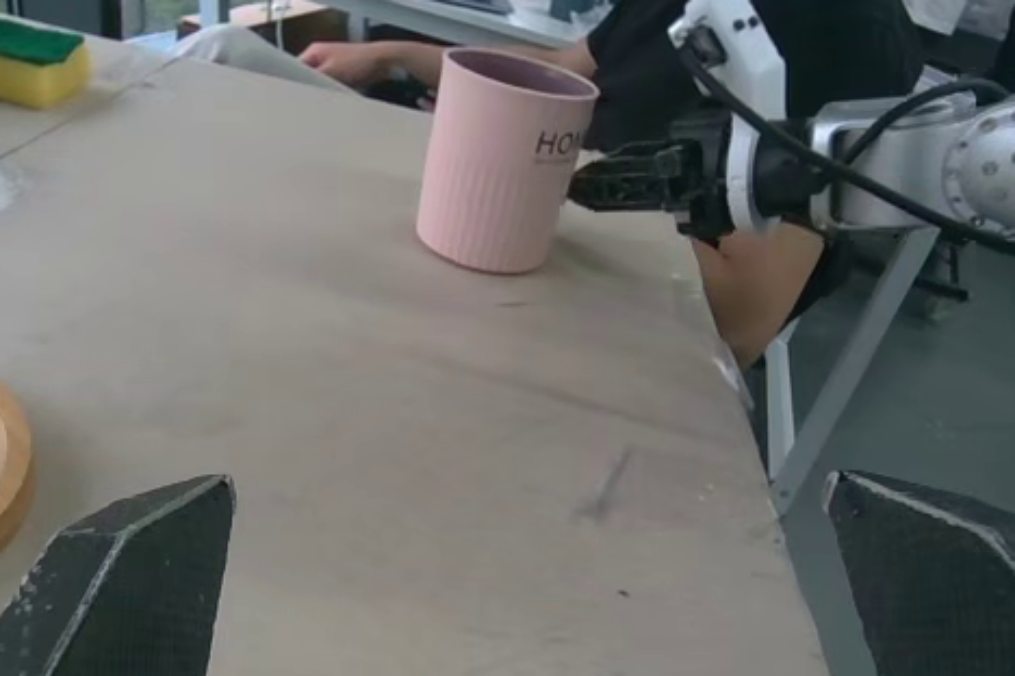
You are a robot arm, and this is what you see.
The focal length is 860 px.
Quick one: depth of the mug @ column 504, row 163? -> about 0.398m
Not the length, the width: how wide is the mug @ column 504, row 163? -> about 0.070m
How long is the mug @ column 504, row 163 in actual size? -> about 0.112m
